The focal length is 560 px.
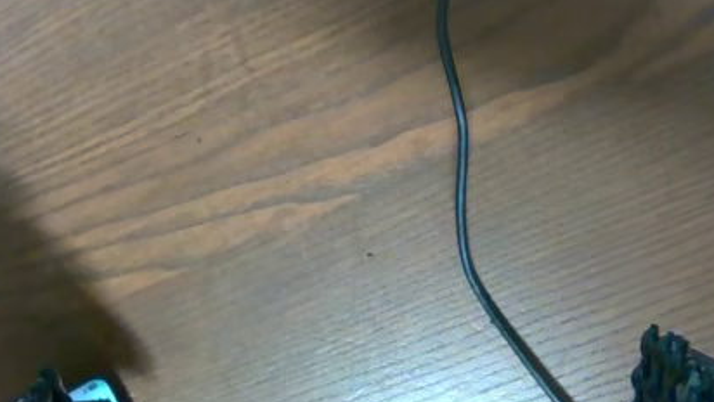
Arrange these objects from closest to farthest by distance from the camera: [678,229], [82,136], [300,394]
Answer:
[678,229]
[300,394]
[82,136]

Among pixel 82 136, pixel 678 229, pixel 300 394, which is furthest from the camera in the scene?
pixel 82 136

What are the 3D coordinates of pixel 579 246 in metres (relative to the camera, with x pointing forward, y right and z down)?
(0.265, 0.104, 0.021)

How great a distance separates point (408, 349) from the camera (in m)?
0.28

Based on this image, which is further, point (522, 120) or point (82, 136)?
point (82, 136)

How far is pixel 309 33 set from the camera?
296mm

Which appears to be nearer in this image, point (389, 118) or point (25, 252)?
point (389, 118)

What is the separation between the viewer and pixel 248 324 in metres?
0.29

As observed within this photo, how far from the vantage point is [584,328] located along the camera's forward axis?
0.26 meters

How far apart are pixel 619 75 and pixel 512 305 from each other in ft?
0.39

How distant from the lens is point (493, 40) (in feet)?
0.91

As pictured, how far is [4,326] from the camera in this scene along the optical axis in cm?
32.2

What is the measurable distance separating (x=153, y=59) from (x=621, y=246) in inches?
10.28

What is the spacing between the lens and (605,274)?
262 millimetres

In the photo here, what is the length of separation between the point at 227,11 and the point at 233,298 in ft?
0.51

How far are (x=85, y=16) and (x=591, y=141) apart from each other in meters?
0.28

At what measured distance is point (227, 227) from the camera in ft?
0.98

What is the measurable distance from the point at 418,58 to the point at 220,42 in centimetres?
10.8

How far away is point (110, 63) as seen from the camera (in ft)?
1.04

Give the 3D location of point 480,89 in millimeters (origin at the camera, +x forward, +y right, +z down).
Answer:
(278, 60, -55)

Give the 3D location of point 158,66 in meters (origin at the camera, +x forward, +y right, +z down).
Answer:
(0.311, -0.111, -0.075)

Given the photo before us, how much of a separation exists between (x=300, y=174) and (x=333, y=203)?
0.92 inches
